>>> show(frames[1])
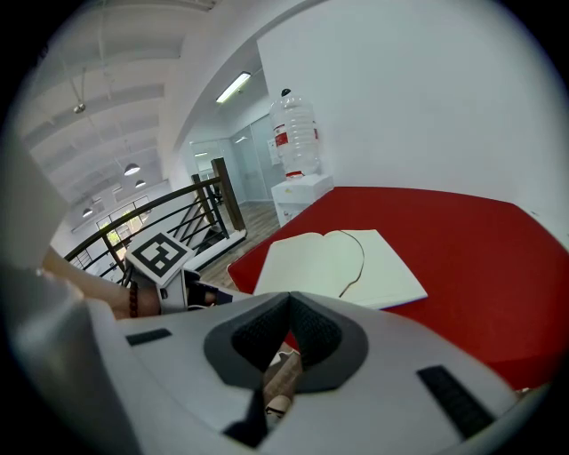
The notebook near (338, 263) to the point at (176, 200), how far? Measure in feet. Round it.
10

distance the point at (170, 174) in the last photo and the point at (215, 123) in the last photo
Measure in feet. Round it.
8

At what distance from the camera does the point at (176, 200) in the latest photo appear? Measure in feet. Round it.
7

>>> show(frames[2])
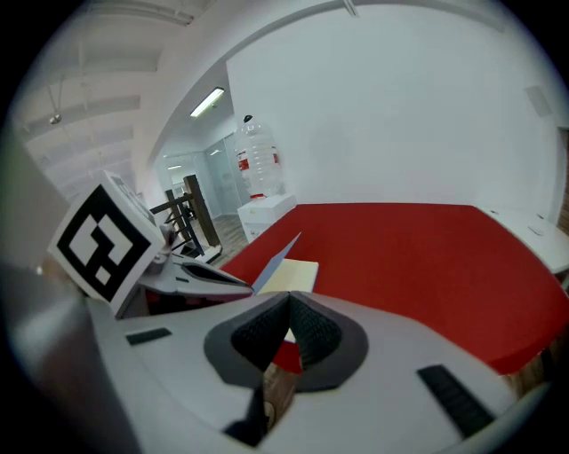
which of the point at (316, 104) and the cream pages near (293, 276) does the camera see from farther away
point at (316, 104)

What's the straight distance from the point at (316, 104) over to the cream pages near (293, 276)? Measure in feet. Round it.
3

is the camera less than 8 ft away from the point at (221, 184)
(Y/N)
N.

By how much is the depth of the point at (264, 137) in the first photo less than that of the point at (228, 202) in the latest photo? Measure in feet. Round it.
3

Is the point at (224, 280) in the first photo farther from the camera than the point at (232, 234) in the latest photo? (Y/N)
N.

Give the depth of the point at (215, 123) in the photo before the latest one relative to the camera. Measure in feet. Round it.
12

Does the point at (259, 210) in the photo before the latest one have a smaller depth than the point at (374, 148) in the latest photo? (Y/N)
N.

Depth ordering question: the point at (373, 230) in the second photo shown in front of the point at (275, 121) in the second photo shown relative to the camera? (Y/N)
Y.

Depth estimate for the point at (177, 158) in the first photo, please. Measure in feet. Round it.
11

